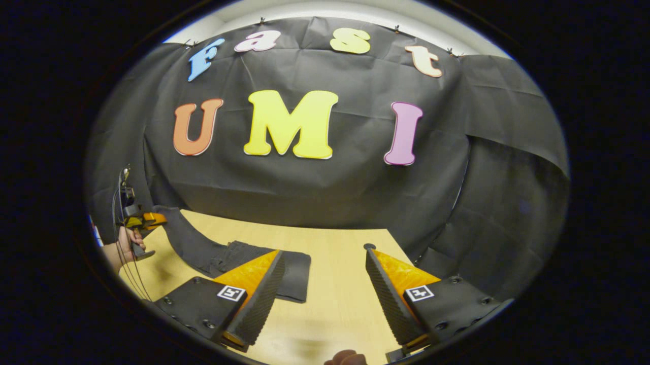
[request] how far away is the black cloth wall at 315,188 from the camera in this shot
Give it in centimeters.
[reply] 65.3cm from the camera.
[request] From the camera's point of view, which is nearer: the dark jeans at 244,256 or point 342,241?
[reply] Looks like the dark jeans at 244,256.
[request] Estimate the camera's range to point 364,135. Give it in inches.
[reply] The camera is 23.0in from point 364,135.
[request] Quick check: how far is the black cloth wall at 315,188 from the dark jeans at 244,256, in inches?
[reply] Just about 15.7in.
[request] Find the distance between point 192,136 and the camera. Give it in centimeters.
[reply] That's 56.1cm.
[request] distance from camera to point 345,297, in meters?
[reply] 0.366m or so.
